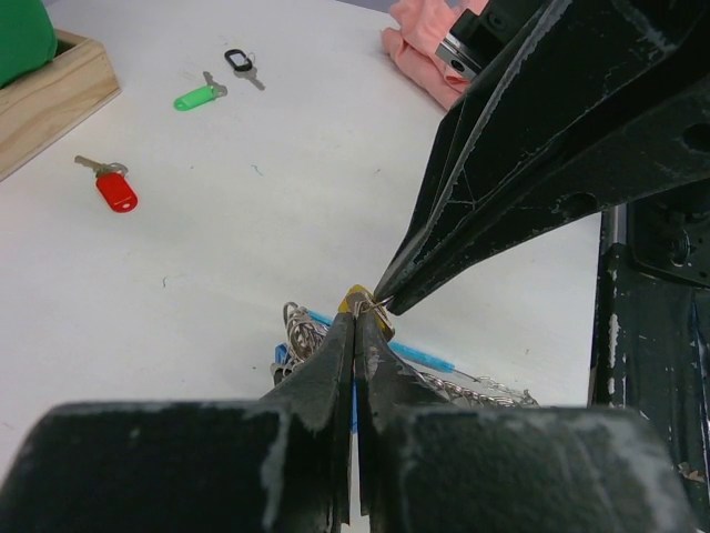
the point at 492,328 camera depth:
314 mm
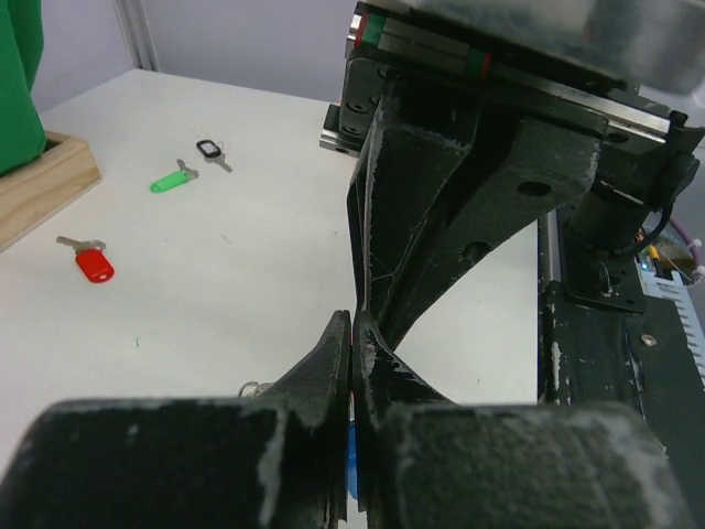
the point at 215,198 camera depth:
480 mm
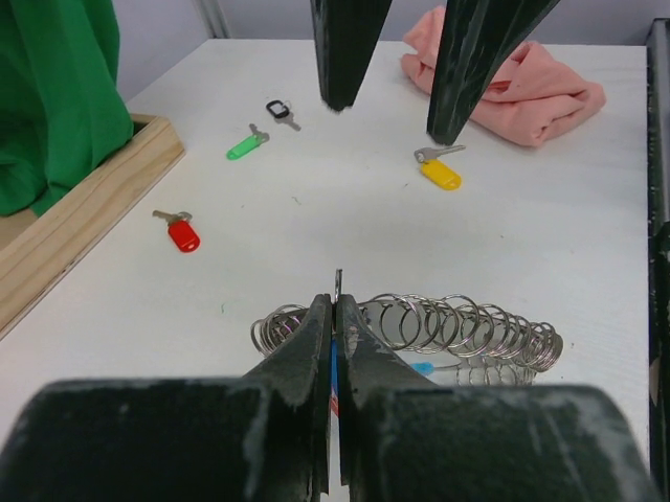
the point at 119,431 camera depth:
32 mm
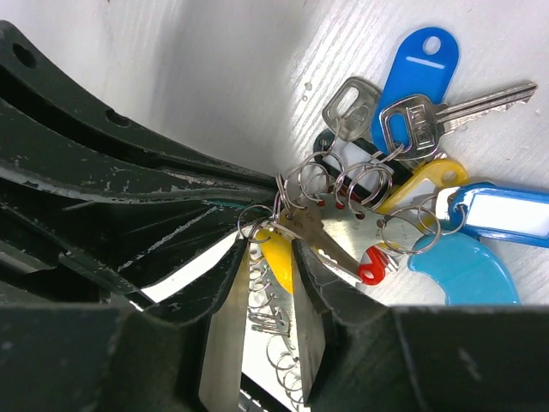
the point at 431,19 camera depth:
121 mm
